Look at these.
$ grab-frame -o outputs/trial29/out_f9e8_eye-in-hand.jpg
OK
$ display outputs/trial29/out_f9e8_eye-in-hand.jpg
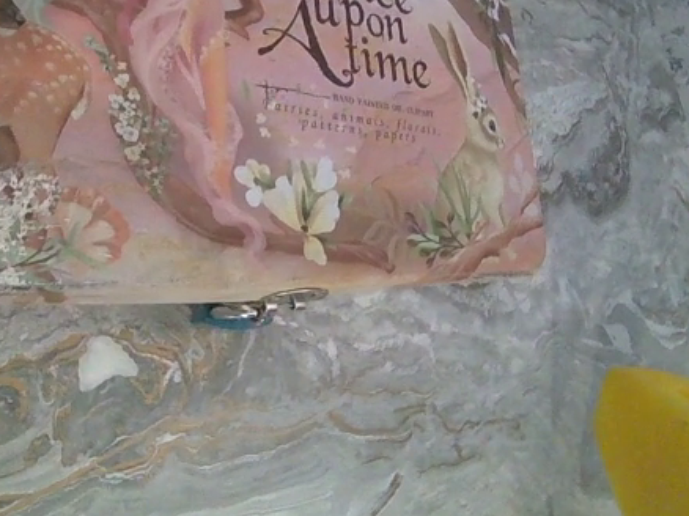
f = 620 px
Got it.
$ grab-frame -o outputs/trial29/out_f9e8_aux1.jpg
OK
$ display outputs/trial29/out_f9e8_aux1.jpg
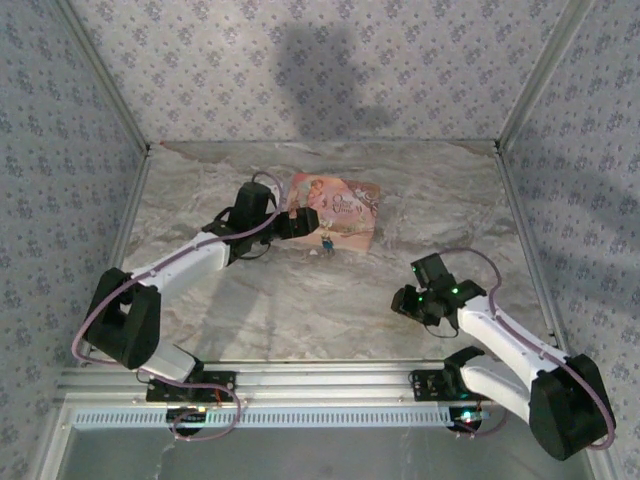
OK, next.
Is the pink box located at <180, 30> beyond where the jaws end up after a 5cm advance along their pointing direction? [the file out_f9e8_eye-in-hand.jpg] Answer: yes
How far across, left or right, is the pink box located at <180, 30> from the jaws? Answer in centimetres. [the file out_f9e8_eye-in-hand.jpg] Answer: Roughly 3.0cm left.
